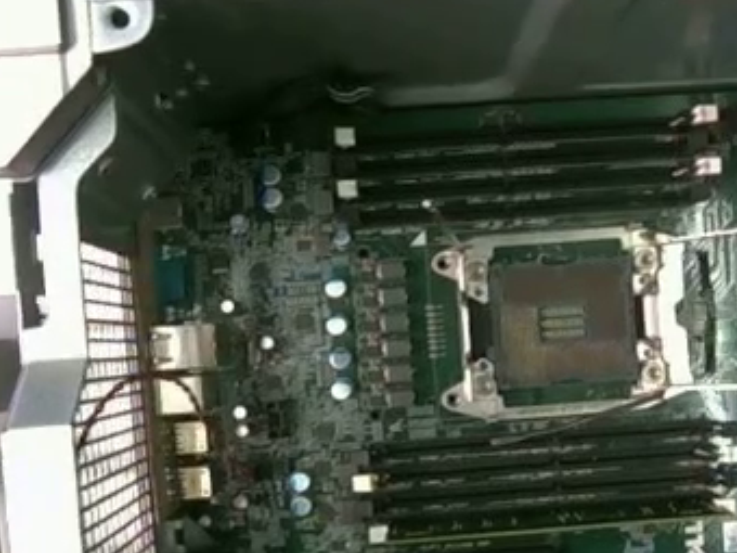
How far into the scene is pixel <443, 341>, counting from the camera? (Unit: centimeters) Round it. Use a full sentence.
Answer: Pixel <443, 341> sits 35 cm from the camera.
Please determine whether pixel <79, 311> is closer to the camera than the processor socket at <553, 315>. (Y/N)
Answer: Y
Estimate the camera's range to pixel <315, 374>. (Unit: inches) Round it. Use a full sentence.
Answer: From where the picture was taken, pixel <315, 374> is about 14 in away.
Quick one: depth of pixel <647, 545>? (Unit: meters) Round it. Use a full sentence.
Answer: Relative to the camera, pixel <647, 545> sits at a depth of 0.34 m.
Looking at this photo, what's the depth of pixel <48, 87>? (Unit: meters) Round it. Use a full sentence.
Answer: The camera is separated from pixel <48, 87> by 0.21 m.
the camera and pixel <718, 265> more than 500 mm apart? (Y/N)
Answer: N
